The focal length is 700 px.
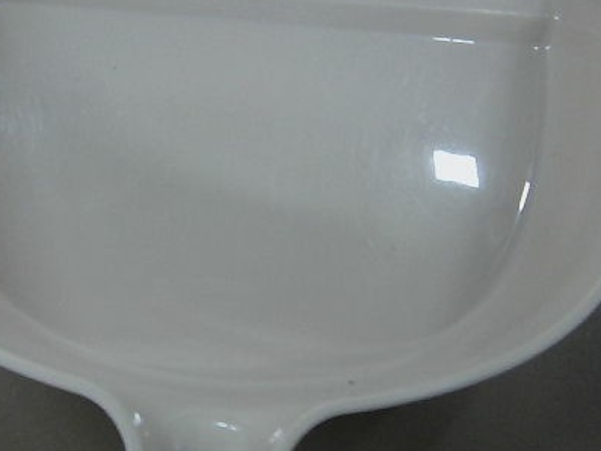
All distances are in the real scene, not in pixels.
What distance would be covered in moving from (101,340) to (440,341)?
0.100m

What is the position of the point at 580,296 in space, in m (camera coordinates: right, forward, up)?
(0.069, 0.178, -0.018)

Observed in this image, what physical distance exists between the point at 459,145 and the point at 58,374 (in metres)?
0.147

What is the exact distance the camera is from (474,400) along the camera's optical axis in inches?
8.37

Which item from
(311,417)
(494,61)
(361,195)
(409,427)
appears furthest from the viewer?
(494,61)

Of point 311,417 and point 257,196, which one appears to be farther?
point 257,196

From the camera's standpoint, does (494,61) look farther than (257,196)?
Yes

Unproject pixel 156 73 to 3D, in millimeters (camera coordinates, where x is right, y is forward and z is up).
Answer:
(-49, 237, 52)

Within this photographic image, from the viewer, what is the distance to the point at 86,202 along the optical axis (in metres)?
0.219

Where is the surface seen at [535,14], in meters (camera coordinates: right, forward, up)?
(0.083, 0.256, 0.075)

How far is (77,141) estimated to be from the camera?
0.226 metres

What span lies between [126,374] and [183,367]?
0.069ft

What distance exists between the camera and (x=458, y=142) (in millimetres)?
239

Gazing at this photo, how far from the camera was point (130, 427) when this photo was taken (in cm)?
15.5

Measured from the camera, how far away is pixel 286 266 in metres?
0.219

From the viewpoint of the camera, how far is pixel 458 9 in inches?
10.00

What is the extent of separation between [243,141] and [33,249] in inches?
2.97

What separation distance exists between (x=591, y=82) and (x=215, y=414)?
0.552 feet

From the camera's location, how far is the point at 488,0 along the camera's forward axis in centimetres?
25.6

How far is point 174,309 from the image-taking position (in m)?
0.211

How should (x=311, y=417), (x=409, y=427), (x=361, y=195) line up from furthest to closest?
1. (x=361, y=195)
2. (x=409, y=427)
3. (x=311, y=417)

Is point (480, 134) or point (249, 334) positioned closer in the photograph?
point (249, 334)

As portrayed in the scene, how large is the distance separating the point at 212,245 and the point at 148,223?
21mm
